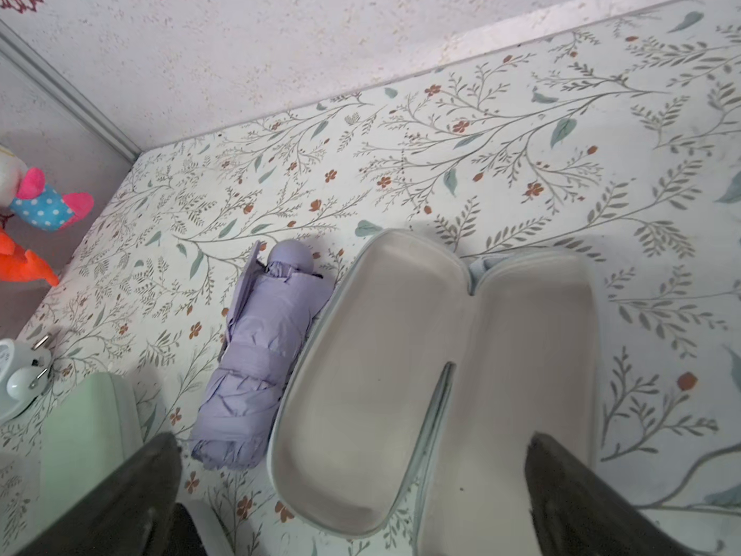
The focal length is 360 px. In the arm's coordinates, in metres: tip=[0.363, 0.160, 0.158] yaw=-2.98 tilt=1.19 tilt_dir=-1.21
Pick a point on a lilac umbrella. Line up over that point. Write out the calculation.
Lilac umbrella: at (257, 360)
Spot straight below the gripper: (470, 510)
Gap right in the image ~ -0.130 m
Gap up in the image ~ 0.087 m
Image right, in the arm's axes = (cos(yaw), sin(yaw)) = (cos(-2.98), sin(-2.98)) = (-0.987, -0.161)
Image up, in the arm's axes = (-sin(yaw), cos(yaw)) = (0.161, -0.987)
Move = gap right * image right + gap up * image up = -0.130 * (-0.987, -0.161) + 0.087 * (0.161, -0.987) = (0.142, -0.065) m
New position = tip + move = (0.363, 0.160) + (0.142, -0.065) = (0.505, 0.095) m
Distance to move = sqrt(0.142**2 + (-0.065)**2) = 0.156 m
Lined up before moving (within 0.02 m)? 0.156 >= 0.02, so no
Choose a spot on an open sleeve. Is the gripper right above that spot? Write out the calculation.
Open sleeve: at (371, 383)
Spot straight below the gripper: (470, 510)
Gap right in the image ~ -0.049 m
Gap up in the image ~ 0.067 m
Image right, in the arm's axes = (cos(yaw), sin(yaw)) = (cos(-2.98), sin(-2.98)) = (-0.987, -0.161)
Image up, in the arm's axes = (-sin(yaw), cos(yaw)) = (0.161, -0.987)
Move = gap right * image right + gap up * image up = -0.049 * (-0.987, -0.161) + 0.067 * (0.161, -0.987) = (0.059, -0.058) m
New position = tip + move = (0.363, 0.160) + (0.059, -0.058) = (0.422, 0.102) m
Distance to move = sqrt(0.059**2 + (-0.058)**2) = 0.083 m
Lined up (within 0.02 m)? 0.083 >= 0.02, so no
